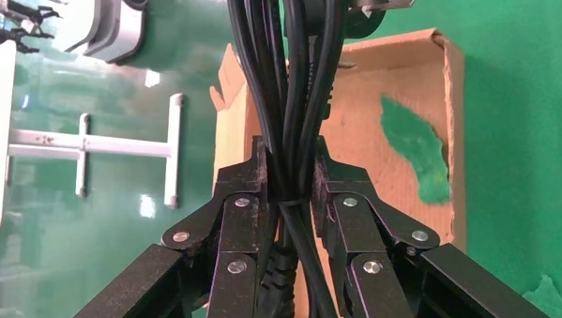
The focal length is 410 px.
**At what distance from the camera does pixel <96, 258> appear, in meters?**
Looks like 1.977m.

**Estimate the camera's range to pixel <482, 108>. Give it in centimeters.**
Pixel <482, 108> sits about 29.0cm away.

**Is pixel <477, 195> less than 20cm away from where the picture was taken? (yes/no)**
no

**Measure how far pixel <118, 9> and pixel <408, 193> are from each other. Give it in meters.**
That's roughly 1.726m.

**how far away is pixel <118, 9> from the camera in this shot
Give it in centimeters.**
169.8cm.

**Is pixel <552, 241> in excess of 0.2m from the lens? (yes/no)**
yes

